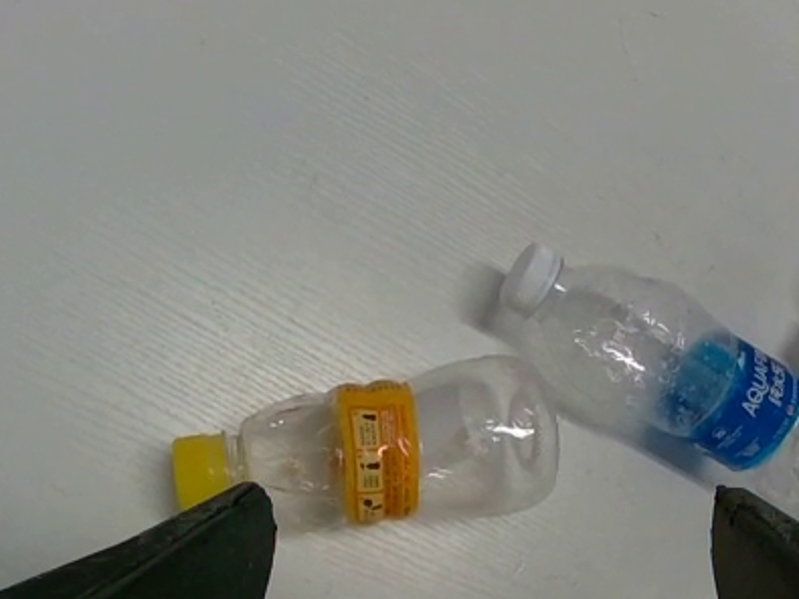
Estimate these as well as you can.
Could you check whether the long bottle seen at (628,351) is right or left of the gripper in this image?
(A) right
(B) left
A
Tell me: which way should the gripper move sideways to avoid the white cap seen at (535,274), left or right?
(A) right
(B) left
B
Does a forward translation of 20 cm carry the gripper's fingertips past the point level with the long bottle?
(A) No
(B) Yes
B
